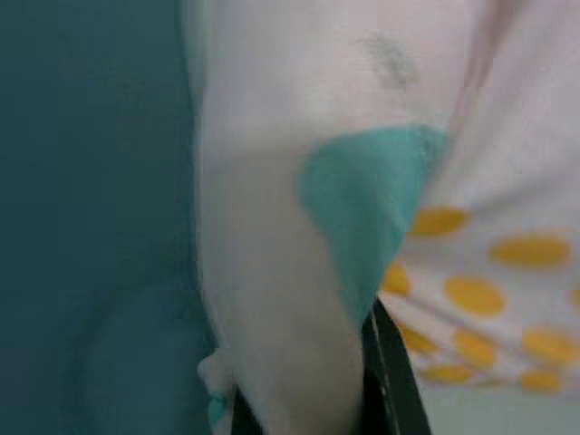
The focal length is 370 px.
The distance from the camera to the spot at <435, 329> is 3.9 in.
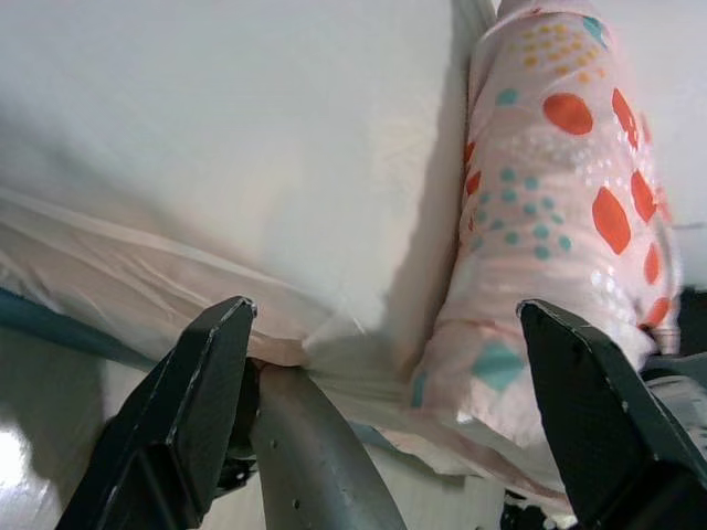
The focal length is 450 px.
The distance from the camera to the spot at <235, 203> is 9.3 in.
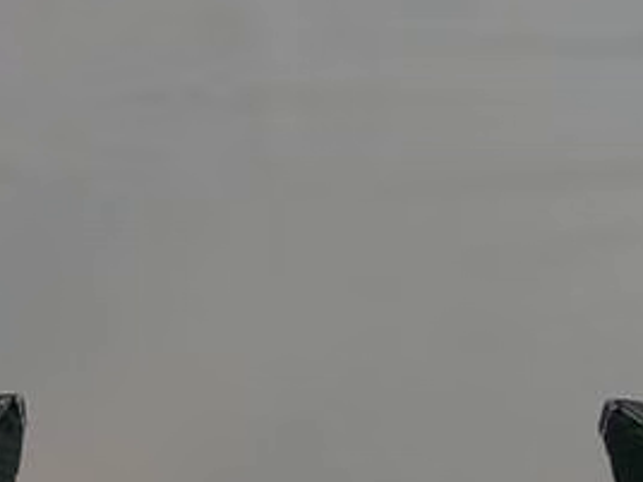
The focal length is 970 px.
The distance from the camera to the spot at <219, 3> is 12.5 in.
